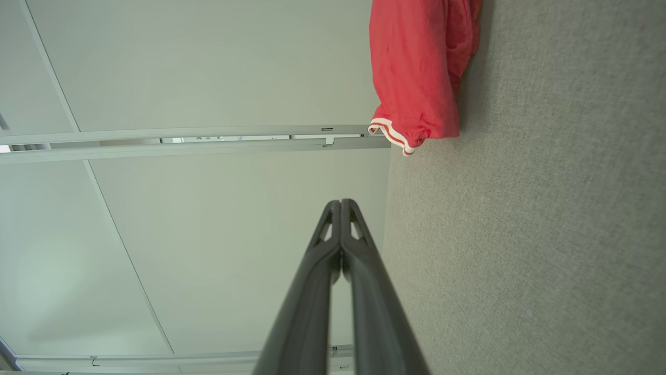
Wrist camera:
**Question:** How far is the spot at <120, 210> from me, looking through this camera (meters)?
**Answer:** 0.809 meters

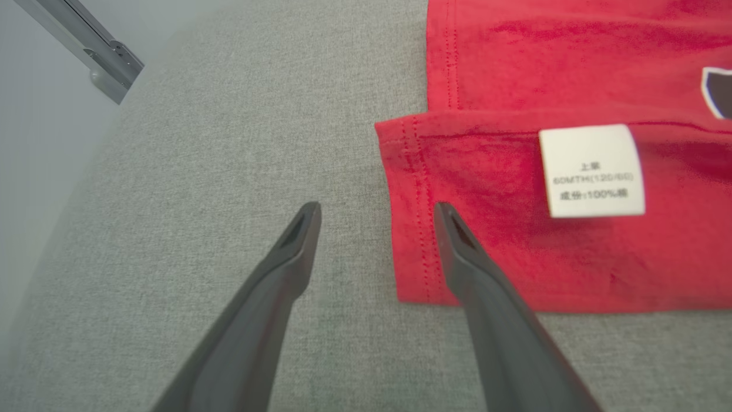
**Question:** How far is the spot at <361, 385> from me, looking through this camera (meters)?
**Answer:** 0.120 meters

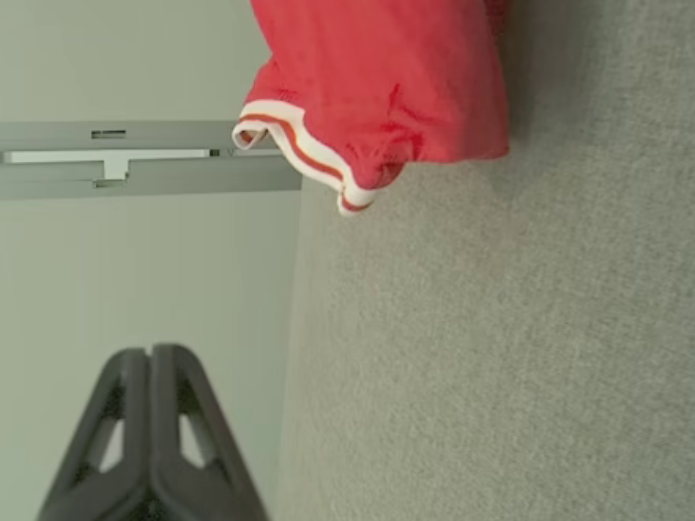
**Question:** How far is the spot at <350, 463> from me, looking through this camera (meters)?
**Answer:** 0.406 meters

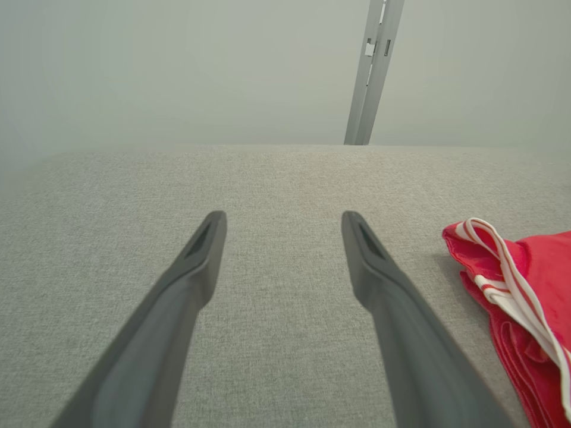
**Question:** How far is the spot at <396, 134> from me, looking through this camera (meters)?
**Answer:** 0.803 meters

